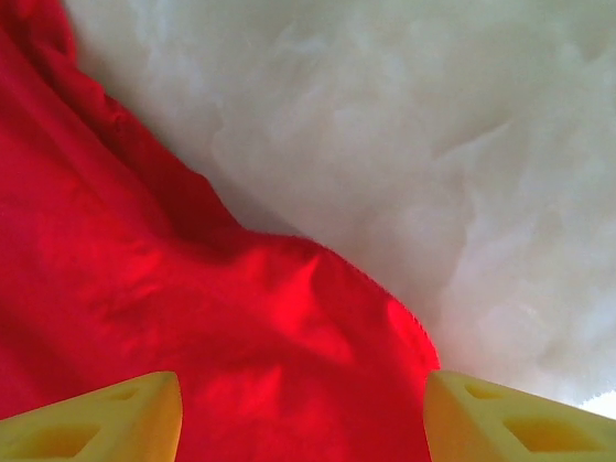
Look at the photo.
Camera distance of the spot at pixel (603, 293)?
4.8 inches
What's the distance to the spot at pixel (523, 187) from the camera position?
4.9 inches
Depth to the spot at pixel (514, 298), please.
5.1 inches
